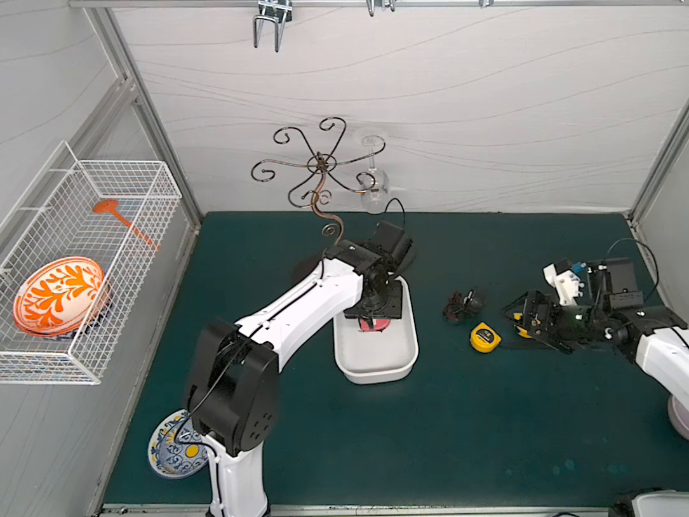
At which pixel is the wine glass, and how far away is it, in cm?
(375, 187), 97.1 cm
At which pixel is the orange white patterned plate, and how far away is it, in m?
(52, 293), 0.645 m
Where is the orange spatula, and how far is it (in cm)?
(108, 206), 79.3 cm
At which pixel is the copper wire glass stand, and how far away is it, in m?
(324, 166), 0.883 m
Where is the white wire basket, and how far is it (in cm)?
(51, 301), 64.3 cm
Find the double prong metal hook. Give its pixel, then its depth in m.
(274, 4), 0.795 m
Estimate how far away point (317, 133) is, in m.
0.927
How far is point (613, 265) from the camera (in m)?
0.670
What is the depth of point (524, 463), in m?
0.838
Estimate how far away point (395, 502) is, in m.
0.811
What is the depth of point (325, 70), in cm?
95.7
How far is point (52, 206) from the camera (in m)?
0.706
